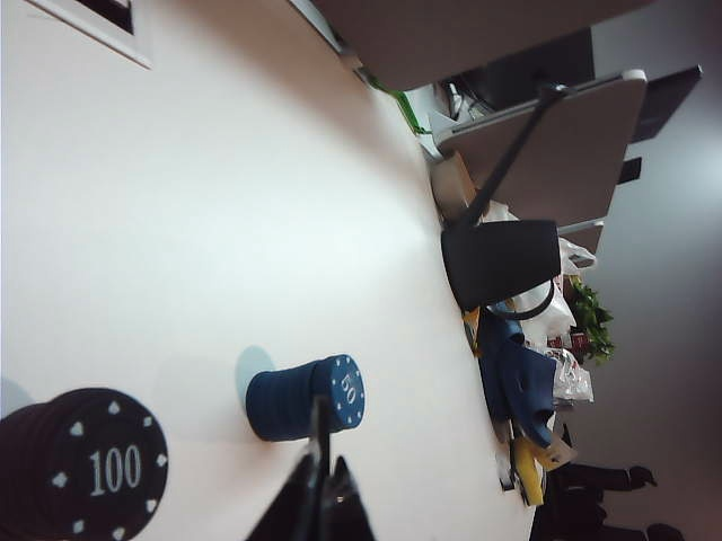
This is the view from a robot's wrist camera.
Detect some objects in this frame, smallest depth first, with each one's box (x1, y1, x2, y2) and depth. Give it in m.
black poker chip stack: [0, 389, 168, 541]; 0.127 m
blue poker chip stack: [246, 354, 366, 441]; 0.266 m
blue cloth: [477, 312, 556, 447]; 0.846 m
yellow object: [511, 436, 544, 506]; 0.936 m
black computer monitor: [454, 28, 595, 110]; 1.139 m
clear plastic bag: [544, 348, 593, 402]; 1.141 m
black computer monitor: [632, 65, 703, 143]; 1.233 m
green potted plant: [569, 276, 615, 365]; 1.784 m

